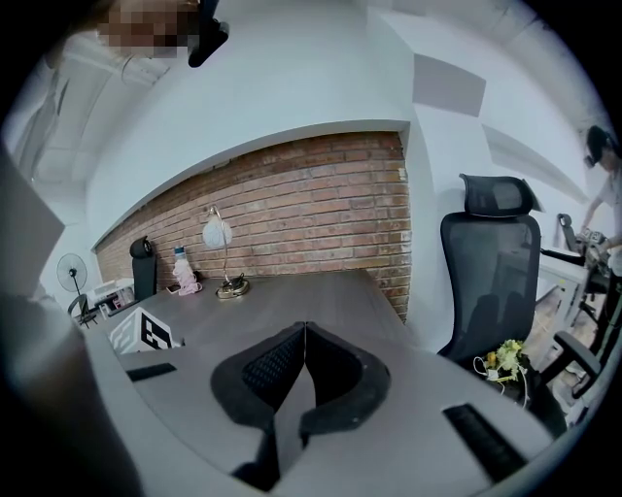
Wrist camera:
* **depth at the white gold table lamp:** 55.8 cm
